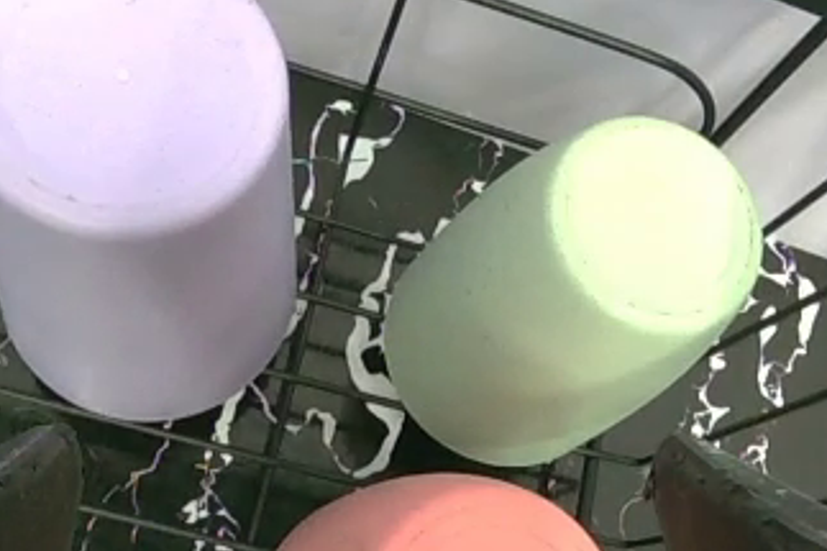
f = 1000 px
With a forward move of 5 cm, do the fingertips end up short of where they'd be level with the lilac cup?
Yes.

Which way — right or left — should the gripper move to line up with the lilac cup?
Left.

